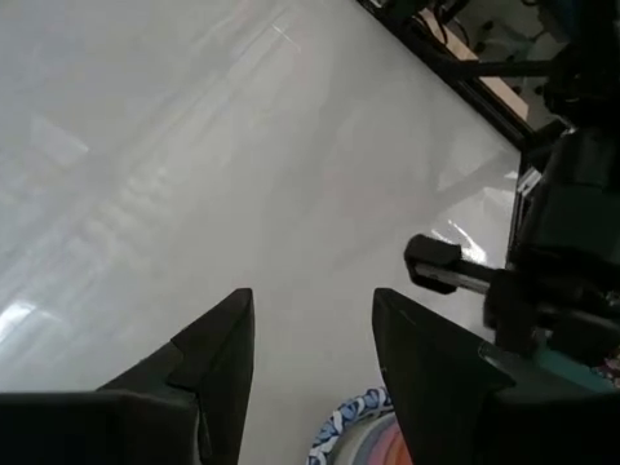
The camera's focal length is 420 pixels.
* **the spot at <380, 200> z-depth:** 58.2 centimeters
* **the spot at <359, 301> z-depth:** 48.8 centimeters
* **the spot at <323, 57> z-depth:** 63.9 centimeters
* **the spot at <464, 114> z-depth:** 80.4 centimeters
